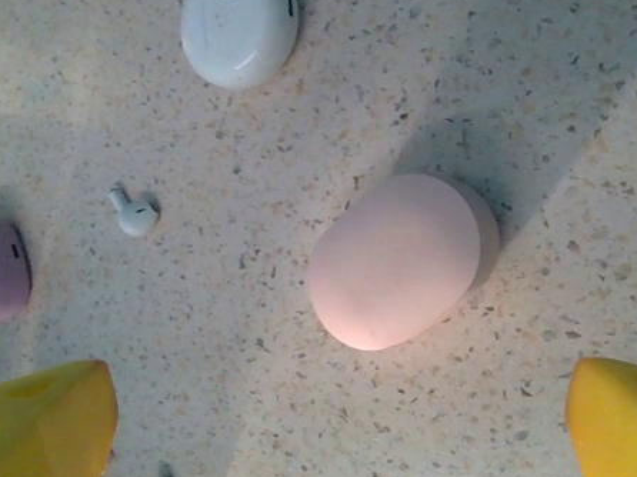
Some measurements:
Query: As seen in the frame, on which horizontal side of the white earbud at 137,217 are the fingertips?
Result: right
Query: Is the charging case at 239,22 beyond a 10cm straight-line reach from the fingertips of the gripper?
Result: yes
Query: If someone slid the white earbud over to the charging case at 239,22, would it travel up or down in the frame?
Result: up
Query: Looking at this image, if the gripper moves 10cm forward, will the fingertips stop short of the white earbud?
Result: yes
